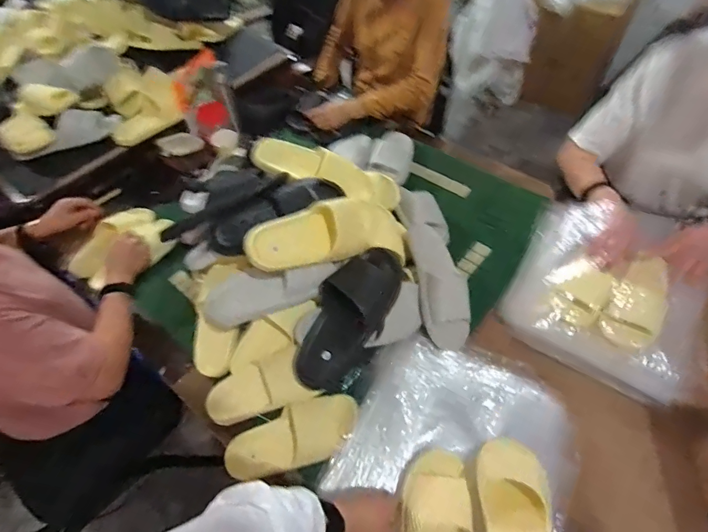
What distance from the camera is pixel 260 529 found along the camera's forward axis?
413 mm

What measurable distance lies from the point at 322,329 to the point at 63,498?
70.2cm

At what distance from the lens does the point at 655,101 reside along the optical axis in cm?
86.7

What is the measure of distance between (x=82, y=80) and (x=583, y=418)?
4.791ft

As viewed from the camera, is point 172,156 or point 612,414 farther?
point 172,156

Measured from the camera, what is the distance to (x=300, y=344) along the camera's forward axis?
2.409ft

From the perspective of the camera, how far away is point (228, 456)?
71.5 cm

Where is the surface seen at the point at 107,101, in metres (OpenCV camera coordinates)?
(-0.694, -0.462, 1.174)

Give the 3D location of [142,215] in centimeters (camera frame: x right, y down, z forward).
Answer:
(-53.4, -12.8, 105.1)

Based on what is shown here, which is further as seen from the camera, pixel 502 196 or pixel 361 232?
pixel 502 196

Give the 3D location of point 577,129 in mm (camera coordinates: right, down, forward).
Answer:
(528, -323, 985)

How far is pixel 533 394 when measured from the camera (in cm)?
74.1

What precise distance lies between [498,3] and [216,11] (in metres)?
1.06

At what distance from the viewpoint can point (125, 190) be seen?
44.69 inches

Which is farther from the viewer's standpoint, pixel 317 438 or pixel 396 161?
pixel 396 161

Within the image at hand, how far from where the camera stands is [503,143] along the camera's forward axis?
6.683 ft

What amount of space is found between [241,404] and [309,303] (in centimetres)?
21.5

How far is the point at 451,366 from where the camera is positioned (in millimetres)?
772

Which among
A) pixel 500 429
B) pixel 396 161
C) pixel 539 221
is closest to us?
pixel 500 429

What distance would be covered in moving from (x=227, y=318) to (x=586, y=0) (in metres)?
2.02

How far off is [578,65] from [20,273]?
2.23 meters

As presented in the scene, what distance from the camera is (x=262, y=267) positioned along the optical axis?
71.0cm

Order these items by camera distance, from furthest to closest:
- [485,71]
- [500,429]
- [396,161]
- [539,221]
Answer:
1. [485,71]
2. [396,161]
3. [539,221]
4. [500,429]
